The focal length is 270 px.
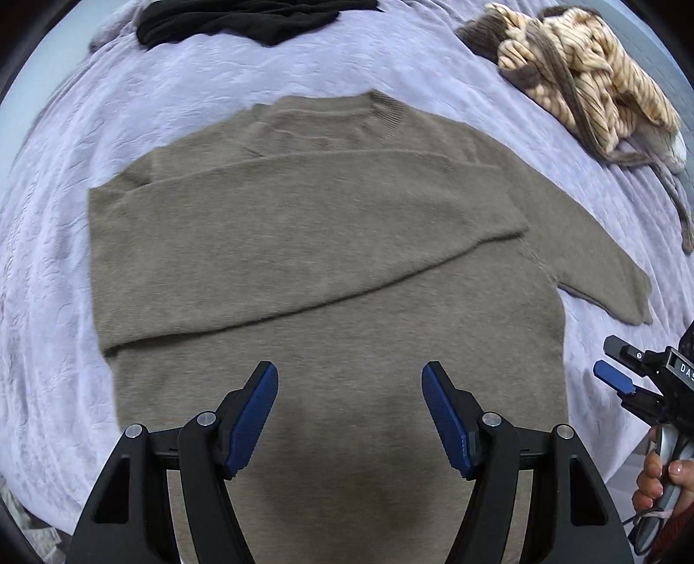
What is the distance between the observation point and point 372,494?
165 millimetres

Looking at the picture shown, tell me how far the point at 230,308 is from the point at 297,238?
0.073m

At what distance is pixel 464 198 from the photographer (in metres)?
0.230

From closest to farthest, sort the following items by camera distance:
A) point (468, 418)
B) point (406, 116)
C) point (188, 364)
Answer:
point (468, 418) → point (188, 364) → point (406, 116)

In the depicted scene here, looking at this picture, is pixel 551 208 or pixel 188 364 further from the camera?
pixel 551 208

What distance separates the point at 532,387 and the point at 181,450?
0.872 feet

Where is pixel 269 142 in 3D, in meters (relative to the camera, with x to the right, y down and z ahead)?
(-0.071, -0.137, 0.205)

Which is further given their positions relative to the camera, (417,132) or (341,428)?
(417,132)

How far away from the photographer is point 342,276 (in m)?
0.201

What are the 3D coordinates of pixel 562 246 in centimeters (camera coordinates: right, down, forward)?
(25.1, -5.7, 23.6)

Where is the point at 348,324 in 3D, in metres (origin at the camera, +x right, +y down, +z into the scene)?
(0.000, 0.021, 0.194)

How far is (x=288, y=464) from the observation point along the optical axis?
0.544ft

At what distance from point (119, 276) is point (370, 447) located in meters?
0.249

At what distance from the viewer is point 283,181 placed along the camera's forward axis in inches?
8.13

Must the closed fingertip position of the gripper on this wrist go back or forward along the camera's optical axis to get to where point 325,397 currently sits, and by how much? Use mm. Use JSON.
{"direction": "forward", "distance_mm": 50}

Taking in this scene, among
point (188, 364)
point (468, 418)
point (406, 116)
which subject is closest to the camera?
point (468, 418)

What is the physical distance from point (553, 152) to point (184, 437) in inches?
19.28

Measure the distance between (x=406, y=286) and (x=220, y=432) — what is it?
169mm

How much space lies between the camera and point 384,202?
0.217 meters

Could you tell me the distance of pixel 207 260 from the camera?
187 millimetres

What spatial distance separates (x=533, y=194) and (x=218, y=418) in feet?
1.139

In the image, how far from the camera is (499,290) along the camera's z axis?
0.705ft

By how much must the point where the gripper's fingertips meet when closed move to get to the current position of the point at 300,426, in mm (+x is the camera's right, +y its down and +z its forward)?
(-33, 59, 43)

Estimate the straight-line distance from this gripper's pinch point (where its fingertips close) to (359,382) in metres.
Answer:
0.062

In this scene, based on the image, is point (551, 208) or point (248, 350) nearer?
point (248, 350)

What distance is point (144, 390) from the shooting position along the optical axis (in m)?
0.157

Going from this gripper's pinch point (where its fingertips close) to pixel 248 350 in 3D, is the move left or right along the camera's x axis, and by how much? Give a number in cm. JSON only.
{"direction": "left", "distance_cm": 7.1}
